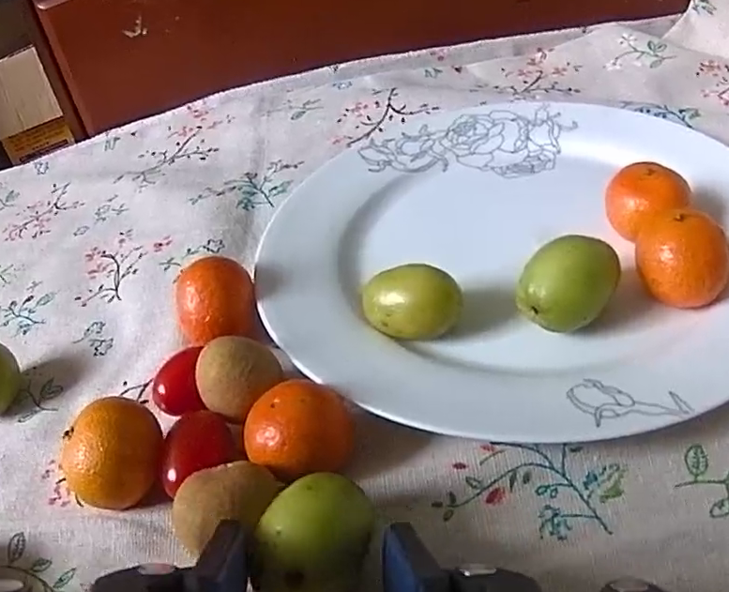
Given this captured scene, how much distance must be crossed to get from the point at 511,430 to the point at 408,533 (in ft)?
0.198

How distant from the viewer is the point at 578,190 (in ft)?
0.917

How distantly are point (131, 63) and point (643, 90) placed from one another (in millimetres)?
305

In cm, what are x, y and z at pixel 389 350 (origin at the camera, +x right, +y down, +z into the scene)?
(0.8, 1.7, 21.8)

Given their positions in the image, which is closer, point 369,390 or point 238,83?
point 369,390

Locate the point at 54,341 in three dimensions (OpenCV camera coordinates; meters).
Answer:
(-0.132, 0.018, 0.279)

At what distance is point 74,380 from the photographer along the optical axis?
25.4 centimetres

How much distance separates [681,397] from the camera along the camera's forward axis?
0.175 metres

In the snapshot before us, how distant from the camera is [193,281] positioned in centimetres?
23.9

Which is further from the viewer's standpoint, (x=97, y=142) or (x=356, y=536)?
(x=97, y=142)

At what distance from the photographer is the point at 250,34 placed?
0.404 meters

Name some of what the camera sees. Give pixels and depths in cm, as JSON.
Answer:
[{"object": "white plate", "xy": [471, 392], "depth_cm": 19.4}, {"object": "green fruit", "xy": [311, 542], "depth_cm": 13.5}]

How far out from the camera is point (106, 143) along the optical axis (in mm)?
425

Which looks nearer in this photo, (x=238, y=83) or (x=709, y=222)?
(x=709, y=222)

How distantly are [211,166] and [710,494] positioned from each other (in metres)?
0.300

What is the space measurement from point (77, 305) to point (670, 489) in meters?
0.253

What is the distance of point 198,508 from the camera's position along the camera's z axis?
0.168 m

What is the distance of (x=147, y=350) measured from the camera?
0.256 m
